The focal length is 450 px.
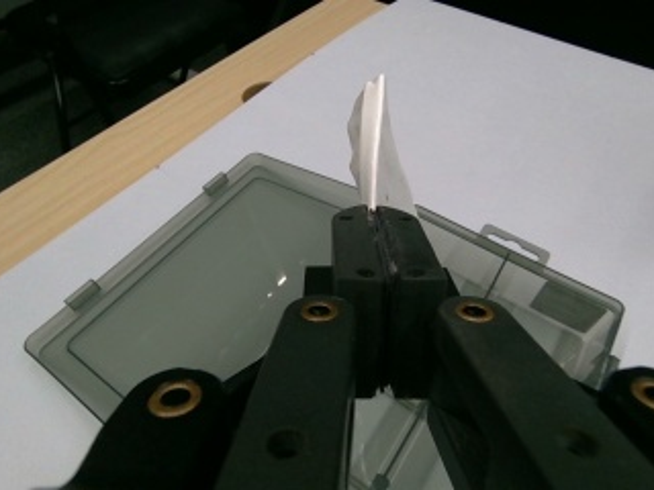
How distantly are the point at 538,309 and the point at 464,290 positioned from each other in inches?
1.78

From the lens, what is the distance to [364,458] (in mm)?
222

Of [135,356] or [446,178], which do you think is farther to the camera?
[446,178]

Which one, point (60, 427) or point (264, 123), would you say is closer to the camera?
point (60, 427)

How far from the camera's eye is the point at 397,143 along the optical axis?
369 mm

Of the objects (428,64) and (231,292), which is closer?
(231,292)

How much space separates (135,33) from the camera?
34.10 inches

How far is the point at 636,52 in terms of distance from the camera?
52.0 centimetres

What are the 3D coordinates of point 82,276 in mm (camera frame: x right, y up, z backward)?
(-156, -20, -289)

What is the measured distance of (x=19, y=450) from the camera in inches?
8.88

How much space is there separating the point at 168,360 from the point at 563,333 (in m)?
0.233

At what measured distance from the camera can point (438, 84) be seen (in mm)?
421

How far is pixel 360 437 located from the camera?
0.747ft

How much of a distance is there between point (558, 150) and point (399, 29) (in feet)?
0.748

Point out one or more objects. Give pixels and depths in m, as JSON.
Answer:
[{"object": "lid", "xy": [207, 297], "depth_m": 0.278}, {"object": "packet", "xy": [377, 131], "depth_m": 0.115}]

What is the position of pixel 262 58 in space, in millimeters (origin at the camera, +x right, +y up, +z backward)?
(-69, 201, -479)

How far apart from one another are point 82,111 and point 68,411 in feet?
3.903

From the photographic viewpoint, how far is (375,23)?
0.491 m
